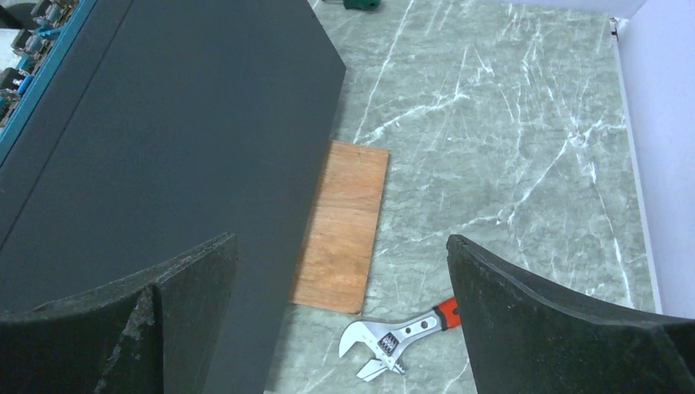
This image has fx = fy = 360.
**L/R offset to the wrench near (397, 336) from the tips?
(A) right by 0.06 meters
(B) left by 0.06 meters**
A

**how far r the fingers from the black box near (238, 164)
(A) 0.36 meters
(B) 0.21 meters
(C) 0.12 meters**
B

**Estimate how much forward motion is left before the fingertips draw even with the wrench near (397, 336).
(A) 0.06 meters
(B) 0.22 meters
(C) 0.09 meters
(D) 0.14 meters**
A

